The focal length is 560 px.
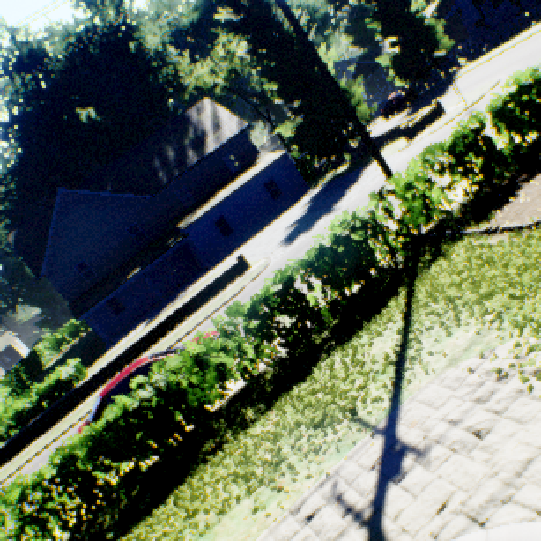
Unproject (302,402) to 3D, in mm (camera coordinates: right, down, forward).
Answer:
(638, 2556, 10551)

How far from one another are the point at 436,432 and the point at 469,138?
937 centimetres

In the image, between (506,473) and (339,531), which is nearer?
(506,473)

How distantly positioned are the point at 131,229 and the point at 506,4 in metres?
37.1

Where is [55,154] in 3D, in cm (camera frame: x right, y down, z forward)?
(-2093, -1109, 6022)

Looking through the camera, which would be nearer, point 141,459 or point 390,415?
point 390,415

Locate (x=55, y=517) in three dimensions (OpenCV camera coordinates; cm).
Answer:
(-473, 553, 1247)

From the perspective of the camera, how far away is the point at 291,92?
1605 inches

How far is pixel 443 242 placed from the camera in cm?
1330

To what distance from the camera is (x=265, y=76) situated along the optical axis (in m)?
40.2

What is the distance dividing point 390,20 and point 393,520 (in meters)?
54.8

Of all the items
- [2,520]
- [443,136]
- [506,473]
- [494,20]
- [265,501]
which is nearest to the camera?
[506,473]

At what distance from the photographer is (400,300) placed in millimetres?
11765

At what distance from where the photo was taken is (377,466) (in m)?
7.20

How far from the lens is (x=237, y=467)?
10.0m

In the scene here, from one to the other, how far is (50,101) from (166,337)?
1660 inches

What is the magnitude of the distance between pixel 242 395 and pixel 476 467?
774 centimetres

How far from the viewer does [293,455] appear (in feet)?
29.6

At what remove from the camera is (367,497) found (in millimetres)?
6752

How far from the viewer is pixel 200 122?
52.5 meters

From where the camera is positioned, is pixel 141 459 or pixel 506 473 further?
pixel 141 459

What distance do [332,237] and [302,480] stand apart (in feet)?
21.4

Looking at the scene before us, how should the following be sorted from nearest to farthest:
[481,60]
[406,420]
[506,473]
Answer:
[506,473]
[406,420]
[481,60]
